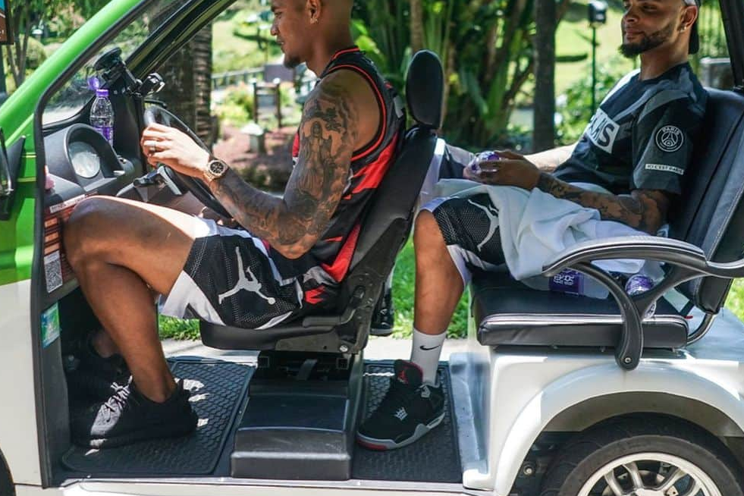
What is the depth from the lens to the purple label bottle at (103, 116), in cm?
333.8
